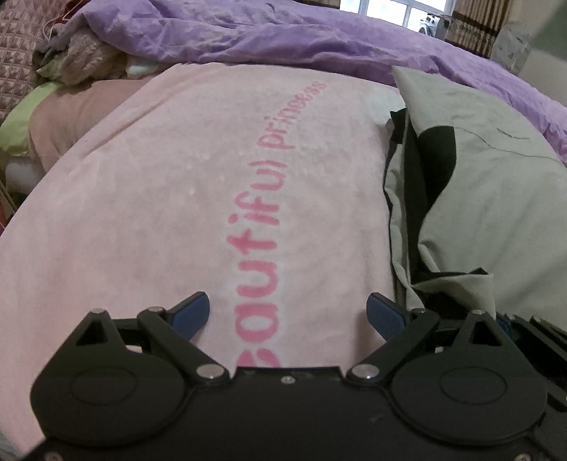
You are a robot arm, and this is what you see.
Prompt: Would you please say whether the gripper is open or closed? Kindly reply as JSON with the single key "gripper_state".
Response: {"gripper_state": "open"}

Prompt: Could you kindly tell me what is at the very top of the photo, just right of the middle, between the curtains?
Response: A window

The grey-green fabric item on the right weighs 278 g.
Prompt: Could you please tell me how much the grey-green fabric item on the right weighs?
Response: 278 g

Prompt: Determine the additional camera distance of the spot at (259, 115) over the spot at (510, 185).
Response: About 120 millimeters.

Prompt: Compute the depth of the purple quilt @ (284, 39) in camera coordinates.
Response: About 365 millimeters.

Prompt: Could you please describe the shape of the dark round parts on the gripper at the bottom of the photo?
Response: They are flat, circular discs.

